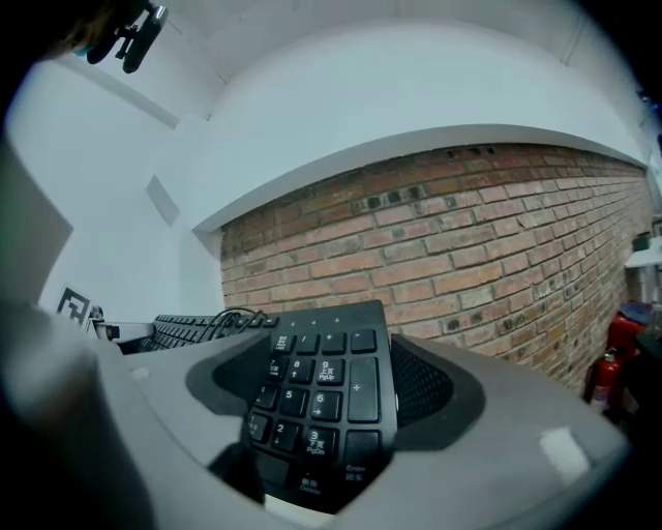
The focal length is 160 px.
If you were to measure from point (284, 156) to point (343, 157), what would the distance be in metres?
0.173

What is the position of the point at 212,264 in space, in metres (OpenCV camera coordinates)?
(-0.551, 0.018, 0.628)

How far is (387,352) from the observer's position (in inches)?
3.10

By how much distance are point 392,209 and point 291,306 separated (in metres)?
0.457

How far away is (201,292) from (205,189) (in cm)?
43.0

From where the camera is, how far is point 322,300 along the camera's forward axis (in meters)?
0.485

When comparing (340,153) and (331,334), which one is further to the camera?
(340,153)

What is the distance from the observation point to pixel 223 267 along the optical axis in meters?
0.654

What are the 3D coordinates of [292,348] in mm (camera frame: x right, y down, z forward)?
(-25, 57, 93)

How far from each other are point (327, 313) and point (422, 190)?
19.49 inches

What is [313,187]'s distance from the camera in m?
0.541

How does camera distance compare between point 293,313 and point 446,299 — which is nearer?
point 293,313

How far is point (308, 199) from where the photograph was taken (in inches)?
21.38

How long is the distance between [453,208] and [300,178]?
1.560 ft

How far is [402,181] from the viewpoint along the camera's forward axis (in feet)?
1.457

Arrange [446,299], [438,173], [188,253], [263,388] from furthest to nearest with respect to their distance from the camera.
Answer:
[188,253], [438,173], [446,299], [263,388]

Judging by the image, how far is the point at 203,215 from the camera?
1.710 feet

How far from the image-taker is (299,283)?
519mm

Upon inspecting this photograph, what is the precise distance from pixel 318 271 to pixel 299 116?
0.502 m

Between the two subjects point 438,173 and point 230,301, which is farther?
point 230,301

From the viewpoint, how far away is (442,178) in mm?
404

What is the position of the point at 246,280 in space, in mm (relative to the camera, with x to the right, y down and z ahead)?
(-347, 79, 596)

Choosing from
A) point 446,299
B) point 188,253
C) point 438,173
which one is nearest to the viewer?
point 446,299
